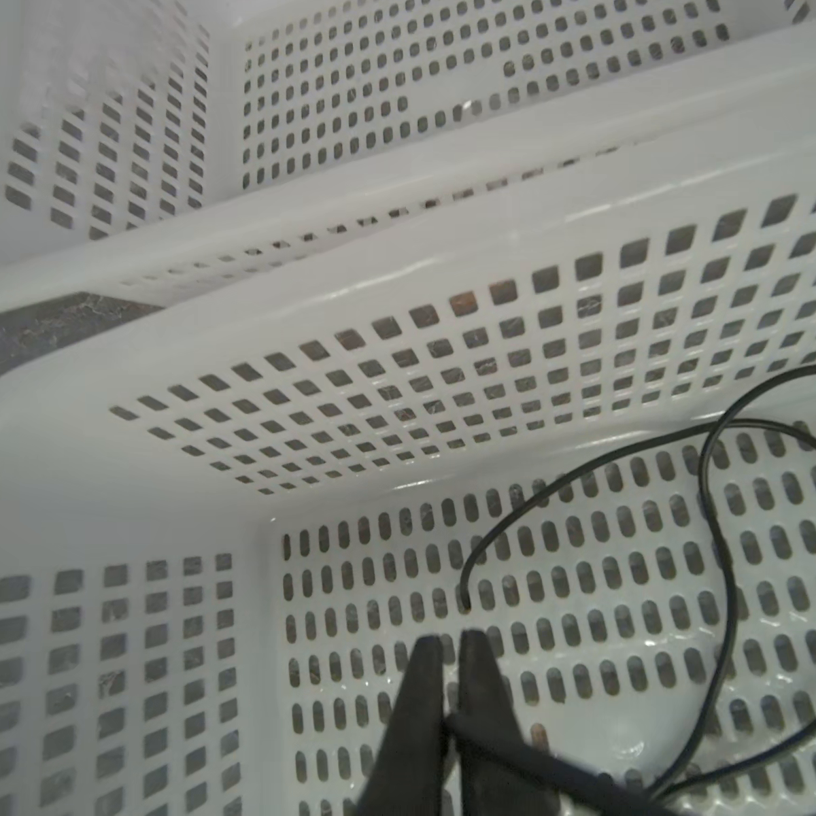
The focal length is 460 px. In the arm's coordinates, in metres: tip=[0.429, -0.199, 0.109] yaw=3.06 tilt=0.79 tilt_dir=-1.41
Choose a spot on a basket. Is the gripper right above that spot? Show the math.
Basket: at (209, 502)
Going straight down, the gripper lands at: (490, 612)
Gap right in the picture: about -0.107 m
Gap up in the picture: about 0.039 m
Picture right, in the arm's axes = (cos(yaw), sin(yaw)) = (cos(3.06), sin(3.06)) = (-0.997, 0.082)
Picture up, in the arm's axes = (-sin(yaw), cos(yaw)) = (-0.082, -0.997)
Move = gap right * picture right + gap up * picture up = -0.107 * (-0.997, 0.082) + 0.039 * (-0.082, -0.997) = (0.103, -0.048) m
Target = tip + move = (0.429, -0.199) + (0.103, -0.048) = (0.532, -0.247) m
Length of the move = sqrt(0.103^2 + (-0.048)^2) = 0.114 m
Lined up (within 0.02 m)? 0.114 >= 0.02, so no
